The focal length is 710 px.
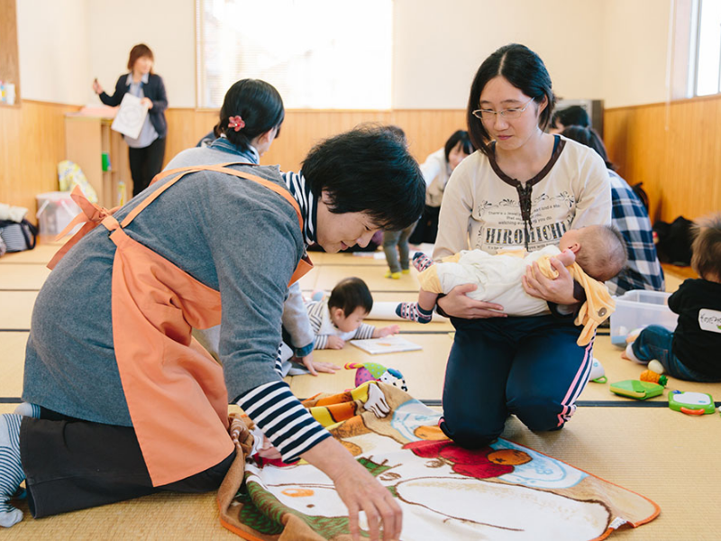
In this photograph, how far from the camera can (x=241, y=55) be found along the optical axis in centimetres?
708

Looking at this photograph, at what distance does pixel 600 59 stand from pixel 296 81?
3.04 m

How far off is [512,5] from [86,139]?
427 centimetres

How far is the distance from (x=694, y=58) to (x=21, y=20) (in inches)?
201

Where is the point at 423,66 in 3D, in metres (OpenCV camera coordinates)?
(0.63, -2.04, 7.11)

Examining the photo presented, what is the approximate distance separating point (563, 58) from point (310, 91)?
8.35 ft

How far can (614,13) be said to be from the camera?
6675 millimetres

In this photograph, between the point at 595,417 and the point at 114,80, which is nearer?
the point at 595,417

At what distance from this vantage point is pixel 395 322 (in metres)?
3.21

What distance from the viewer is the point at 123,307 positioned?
1390mm

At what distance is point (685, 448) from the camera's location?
185cm

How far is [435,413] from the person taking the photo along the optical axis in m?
2.02

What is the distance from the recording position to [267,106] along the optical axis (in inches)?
91.9

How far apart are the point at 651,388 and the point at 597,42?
222 inches

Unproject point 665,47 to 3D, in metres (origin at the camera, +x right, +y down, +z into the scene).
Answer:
(2.33, -1.71, 5.39)

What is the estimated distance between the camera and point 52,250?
5.20 m

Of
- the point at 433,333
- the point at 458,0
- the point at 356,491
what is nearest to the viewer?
the point at 356,491

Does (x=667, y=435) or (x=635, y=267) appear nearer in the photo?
(x=667, y=435)

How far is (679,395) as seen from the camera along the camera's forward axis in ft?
7.18

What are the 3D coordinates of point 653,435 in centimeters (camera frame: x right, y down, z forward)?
(80, 45, 193)

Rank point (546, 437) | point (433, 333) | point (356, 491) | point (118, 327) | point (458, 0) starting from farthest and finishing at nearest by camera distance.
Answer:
point (458, 0)
point (433, 333)
point (546, 437)
point (118, 327)
point (356, 491)

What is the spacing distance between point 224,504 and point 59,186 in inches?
223

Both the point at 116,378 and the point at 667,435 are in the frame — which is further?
the point at 667,435
